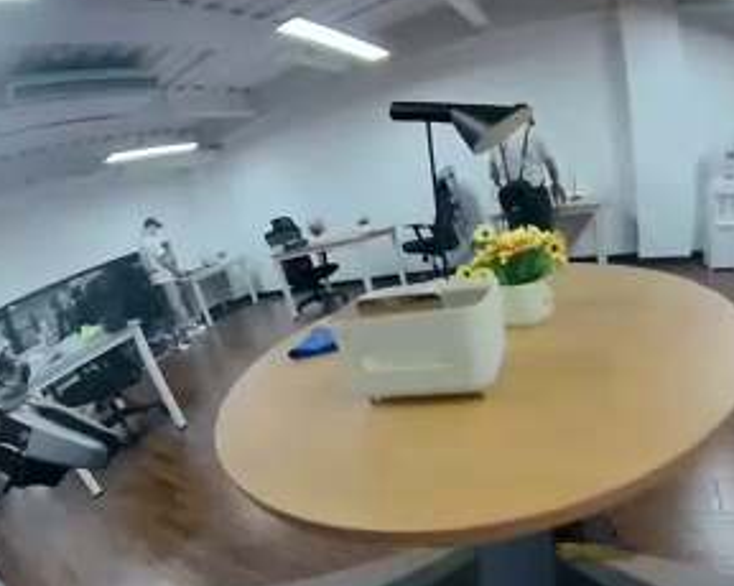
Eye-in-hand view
| estimated 3D distance, the spot at pixel (556, 123) to the spot at pixel (523, 29) | 1.1 metres. |
| estimated 3D distance, the spot at pixel (439, 34) to the spot at pixel (615, 577) | 4.9 metres. |
| estimated 3D distance, the spot at pixel (256, 536) to the spot at pixel (699, 205) | 4.2 metres. |
